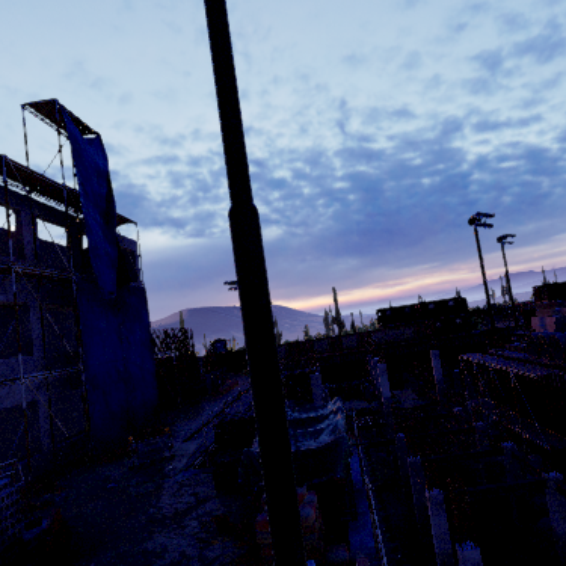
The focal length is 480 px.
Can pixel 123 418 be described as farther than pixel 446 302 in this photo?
No

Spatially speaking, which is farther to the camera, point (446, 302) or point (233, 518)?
point (446, 302)

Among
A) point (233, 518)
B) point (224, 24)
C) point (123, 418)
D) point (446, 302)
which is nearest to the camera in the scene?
point (224, 24)

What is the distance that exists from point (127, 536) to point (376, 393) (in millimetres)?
30511

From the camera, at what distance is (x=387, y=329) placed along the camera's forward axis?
66.4 m

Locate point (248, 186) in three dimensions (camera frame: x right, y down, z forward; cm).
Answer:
(-36, -107, 539)

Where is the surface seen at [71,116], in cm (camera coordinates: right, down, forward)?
(-1009, -807, 2424)

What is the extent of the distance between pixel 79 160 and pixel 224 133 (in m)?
20.0

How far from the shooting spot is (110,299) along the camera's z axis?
24785 mm

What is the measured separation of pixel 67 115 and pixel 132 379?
1316cm

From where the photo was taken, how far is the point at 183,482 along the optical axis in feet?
52.9

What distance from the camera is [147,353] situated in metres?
28.2

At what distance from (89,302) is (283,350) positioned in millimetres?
46746

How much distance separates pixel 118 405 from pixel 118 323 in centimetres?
402

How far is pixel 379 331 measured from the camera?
218 ft

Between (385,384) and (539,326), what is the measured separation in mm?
12681

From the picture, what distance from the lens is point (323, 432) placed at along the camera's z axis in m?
12.5

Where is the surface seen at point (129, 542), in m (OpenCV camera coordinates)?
(-3.44, 5.91, 11.47)

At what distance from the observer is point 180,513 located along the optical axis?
13.2 m

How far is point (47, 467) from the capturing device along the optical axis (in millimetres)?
20863

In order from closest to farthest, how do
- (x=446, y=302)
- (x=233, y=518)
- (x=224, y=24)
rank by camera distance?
(x=224, y=24), (x=233, y=518), (x=446, y=302)

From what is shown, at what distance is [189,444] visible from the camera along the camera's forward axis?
21604 mm
